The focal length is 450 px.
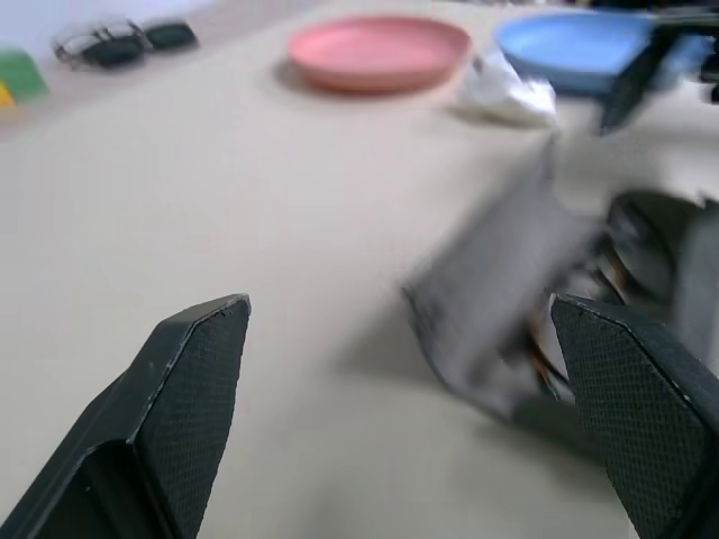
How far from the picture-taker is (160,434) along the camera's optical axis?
60 mm

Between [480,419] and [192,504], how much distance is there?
5.04 inches

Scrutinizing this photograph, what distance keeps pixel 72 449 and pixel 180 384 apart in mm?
16

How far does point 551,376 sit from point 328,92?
0.354 meters

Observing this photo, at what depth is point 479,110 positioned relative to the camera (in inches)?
15.11

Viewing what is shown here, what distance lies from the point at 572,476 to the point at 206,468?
132 mm

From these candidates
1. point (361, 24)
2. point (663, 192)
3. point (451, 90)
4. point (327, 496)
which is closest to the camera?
point (327, 496)

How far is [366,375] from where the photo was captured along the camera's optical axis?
188mm

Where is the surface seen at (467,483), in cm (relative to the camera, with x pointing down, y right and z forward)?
(7.4, 3.7, 15.3)

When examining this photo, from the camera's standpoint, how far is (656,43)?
10.04 inches

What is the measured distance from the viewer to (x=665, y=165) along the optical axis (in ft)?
0.986

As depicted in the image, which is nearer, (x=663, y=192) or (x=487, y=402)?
(x=487, y=402)

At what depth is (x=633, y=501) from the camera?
2.85 inches

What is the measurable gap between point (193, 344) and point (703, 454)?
75mm

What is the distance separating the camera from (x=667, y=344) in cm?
7.1

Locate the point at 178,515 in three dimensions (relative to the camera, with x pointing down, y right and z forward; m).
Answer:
(0.036, -0.027, 0.064)

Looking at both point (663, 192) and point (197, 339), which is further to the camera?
point (663, 192)

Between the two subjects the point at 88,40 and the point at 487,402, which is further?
the point at 88,40

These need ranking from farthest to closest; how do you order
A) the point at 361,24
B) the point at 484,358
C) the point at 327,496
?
the point at 361,24 > the point at 484,358 > the point at 327,496

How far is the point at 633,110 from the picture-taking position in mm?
259

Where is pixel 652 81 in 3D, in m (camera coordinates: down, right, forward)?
(-0.114, 0.174, 0.261)

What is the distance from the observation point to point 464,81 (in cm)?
36.0
